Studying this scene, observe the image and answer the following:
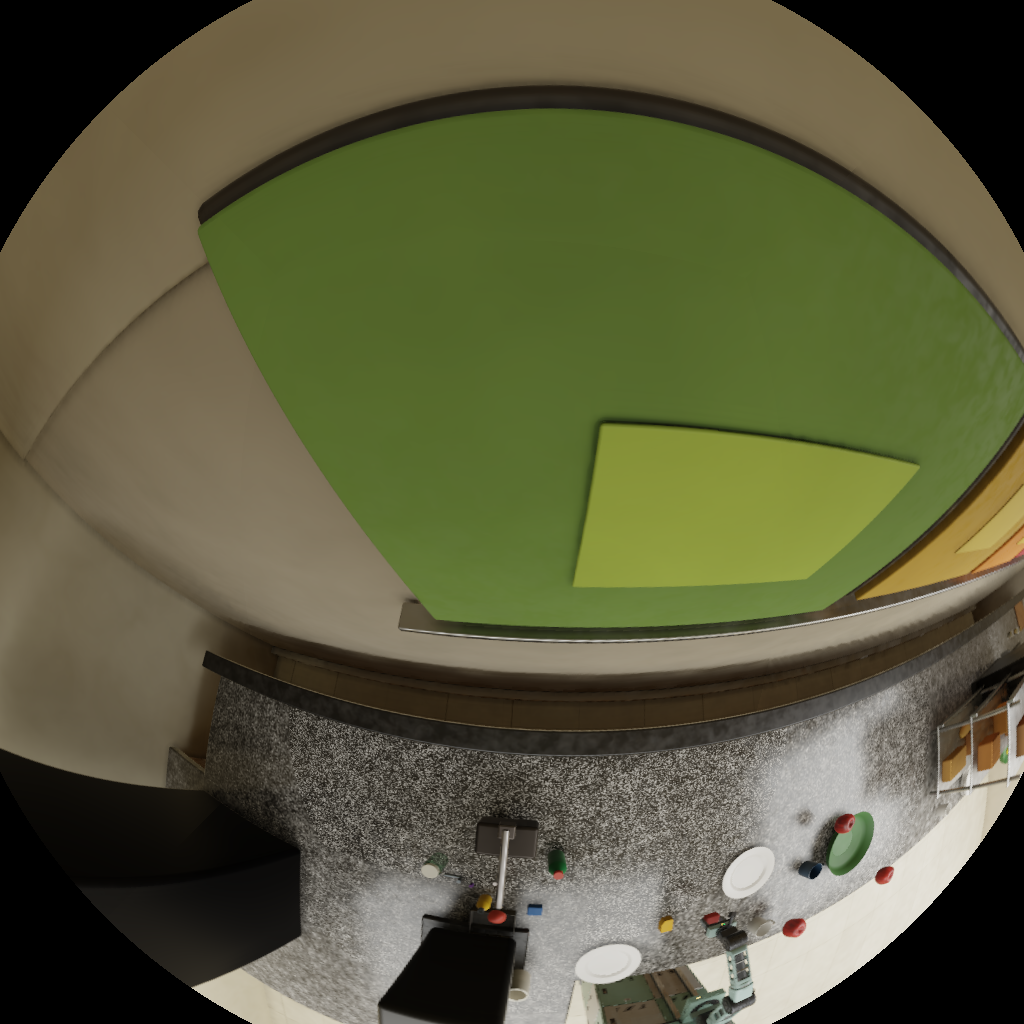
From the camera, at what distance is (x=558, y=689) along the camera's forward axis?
191.0 centimetres

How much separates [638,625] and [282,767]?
1.74 m

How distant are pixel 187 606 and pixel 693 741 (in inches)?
109.82

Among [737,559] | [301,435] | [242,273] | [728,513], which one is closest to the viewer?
[242,273]

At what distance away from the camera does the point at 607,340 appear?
16.8 cm

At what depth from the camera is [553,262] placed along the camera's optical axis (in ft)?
0.44

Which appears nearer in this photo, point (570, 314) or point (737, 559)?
point (570, 314)

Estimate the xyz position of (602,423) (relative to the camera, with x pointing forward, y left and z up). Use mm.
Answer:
(212, -58, 57)

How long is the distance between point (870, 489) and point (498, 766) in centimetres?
144.3

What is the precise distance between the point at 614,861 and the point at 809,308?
167.5 centimetres

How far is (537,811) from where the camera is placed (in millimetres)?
998

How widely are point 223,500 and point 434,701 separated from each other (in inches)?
84.39

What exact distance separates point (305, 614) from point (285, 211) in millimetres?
1156

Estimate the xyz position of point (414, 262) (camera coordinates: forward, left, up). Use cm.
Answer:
(13.7, 4.9, 12.5)

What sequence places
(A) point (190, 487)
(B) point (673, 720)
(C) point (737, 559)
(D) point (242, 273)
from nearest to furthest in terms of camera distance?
(D) point (242, 273) < (C) point (737, 559) < (A) point (190, 487) < (B) point (673, 720)

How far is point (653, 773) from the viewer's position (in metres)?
1.04

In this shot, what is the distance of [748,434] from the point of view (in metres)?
0.20

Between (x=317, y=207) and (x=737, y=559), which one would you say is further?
(x=737, y=559)

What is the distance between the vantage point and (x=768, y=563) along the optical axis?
0.35 meters

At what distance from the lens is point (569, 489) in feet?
0.91

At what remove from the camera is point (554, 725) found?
1973 millimetres

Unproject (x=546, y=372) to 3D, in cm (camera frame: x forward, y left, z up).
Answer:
(19.0, -2.0, 8.1)

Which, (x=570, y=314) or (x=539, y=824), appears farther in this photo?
(x=539, y=824)
